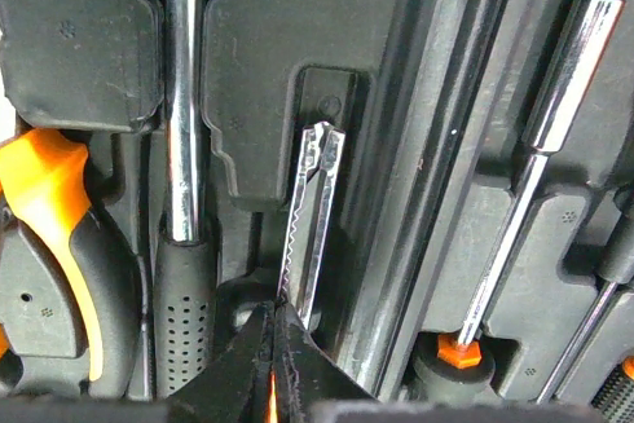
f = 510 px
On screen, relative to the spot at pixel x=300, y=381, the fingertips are higher.
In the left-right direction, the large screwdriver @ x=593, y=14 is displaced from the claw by 6.5 centimeters to the right.
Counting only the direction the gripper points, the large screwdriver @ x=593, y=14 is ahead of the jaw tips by 2.1 centimeters.
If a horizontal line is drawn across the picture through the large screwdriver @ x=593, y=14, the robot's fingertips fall below it.
